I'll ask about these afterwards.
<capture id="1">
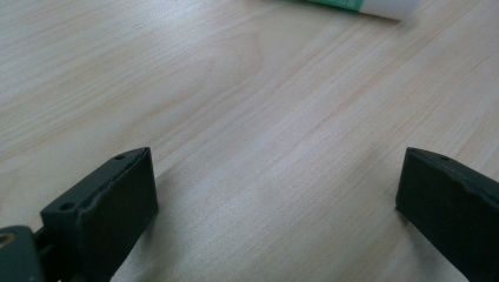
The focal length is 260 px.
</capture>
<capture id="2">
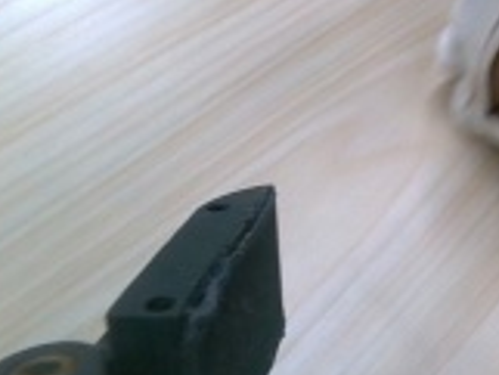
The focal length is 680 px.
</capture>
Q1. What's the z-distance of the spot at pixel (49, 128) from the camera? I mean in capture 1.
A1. 12.0 centimetres.

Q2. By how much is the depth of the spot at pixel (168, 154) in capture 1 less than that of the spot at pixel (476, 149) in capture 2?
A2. 8.5 centimetres.

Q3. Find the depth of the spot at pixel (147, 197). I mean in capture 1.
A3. 8.2 centimetres.

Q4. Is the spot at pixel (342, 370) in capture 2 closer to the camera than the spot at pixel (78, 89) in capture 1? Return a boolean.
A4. False

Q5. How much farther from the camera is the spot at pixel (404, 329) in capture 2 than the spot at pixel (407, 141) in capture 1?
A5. 5.7 centimetres.

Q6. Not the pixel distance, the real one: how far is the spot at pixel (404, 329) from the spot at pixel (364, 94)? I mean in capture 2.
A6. 7.8 centimetres.

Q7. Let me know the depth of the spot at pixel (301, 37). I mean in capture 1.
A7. 14.5 centimetres.

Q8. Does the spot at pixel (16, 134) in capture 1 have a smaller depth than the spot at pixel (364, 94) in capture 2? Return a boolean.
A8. True

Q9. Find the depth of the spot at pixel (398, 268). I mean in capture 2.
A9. 18.2 centimetres.

